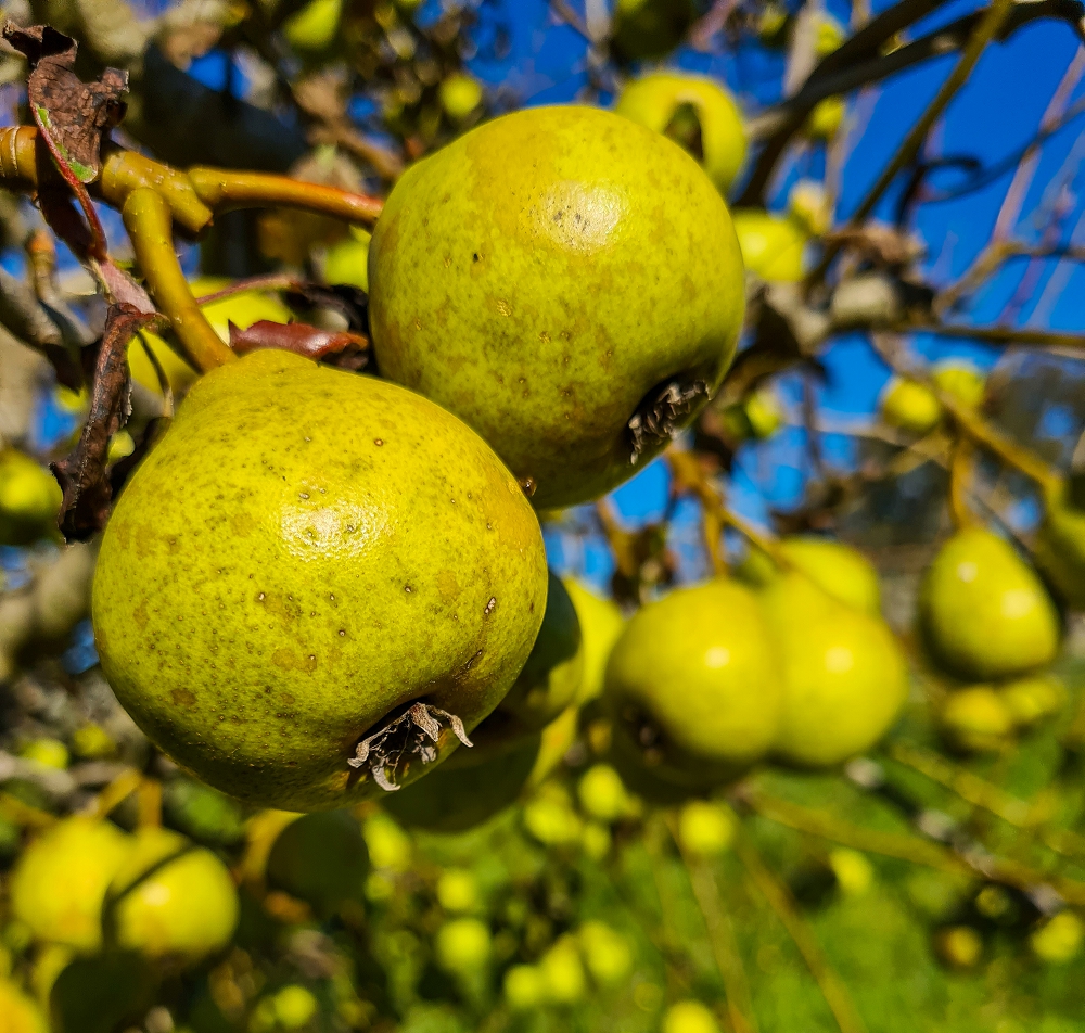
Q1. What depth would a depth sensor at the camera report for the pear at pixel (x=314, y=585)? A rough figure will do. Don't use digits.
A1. sixteen centimetres

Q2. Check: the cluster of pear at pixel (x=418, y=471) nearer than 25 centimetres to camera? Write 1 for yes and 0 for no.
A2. 1

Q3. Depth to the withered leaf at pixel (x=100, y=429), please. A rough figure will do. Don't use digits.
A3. seventeen centimetres

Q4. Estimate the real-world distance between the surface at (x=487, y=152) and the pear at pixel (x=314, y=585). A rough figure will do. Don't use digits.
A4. eight centimetres

